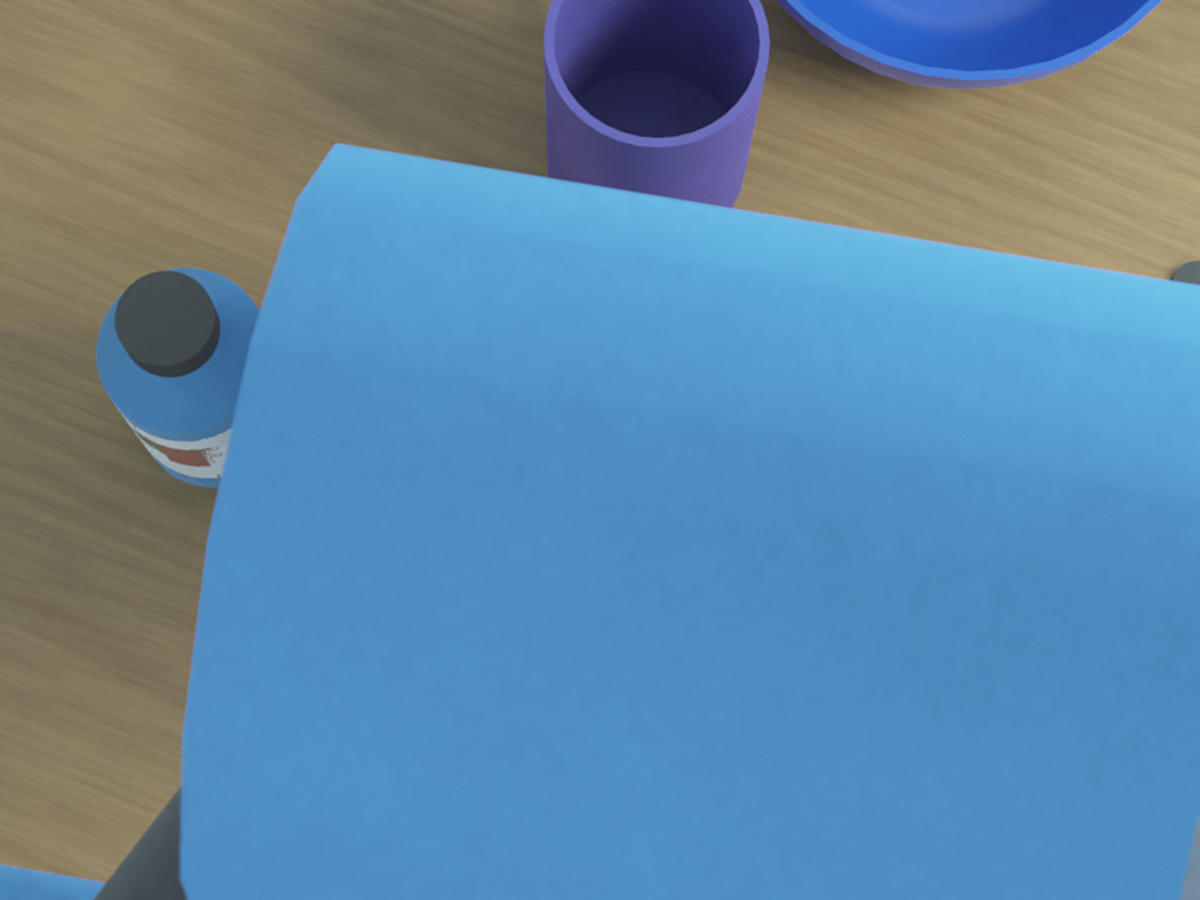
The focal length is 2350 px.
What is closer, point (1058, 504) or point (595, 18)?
point (1058, 504)

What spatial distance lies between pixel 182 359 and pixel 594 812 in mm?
479

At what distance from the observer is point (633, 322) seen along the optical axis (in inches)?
10.04

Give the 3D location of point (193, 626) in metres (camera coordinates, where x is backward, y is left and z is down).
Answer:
(-0.797, 0.138, 0.060)

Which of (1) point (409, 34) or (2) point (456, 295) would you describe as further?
(1) point (409, 34)

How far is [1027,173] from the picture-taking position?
840 millimetres

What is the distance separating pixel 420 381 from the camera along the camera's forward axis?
0.813 feet

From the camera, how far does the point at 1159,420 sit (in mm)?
252

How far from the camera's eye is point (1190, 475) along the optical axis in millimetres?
248

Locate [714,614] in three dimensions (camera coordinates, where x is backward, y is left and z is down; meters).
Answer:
(-0.242, -0.012, 0.017)

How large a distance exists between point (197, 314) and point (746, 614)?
0.489 m

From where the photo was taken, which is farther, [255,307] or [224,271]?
[224,271]

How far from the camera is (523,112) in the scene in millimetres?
843

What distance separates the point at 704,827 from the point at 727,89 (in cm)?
59.8

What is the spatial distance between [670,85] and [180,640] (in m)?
0.261

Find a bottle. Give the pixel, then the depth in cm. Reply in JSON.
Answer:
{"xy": [179, 366], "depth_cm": 70.7}

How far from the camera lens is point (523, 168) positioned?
838 mm

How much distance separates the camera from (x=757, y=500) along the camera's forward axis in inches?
9.65
